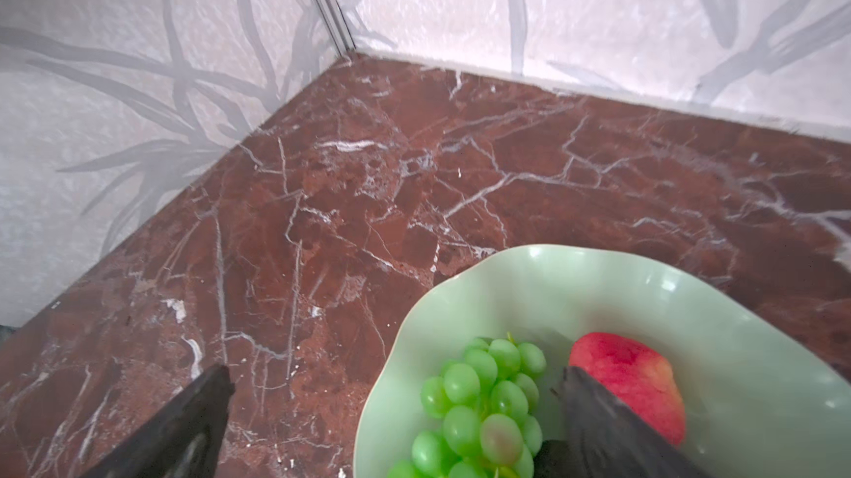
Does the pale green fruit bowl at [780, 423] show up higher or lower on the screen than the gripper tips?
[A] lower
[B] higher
[A]

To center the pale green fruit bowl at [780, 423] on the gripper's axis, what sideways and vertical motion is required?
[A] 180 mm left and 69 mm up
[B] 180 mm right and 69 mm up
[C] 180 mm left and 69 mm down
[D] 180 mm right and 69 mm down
[D]

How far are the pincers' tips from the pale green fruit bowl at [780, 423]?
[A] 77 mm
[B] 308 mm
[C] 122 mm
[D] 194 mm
[D]

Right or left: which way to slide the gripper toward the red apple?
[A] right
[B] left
[A]

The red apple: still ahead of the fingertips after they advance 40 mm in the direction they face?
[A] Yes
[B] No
[A]

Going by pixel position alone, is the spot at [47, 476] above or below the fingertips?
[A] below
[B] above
[A]

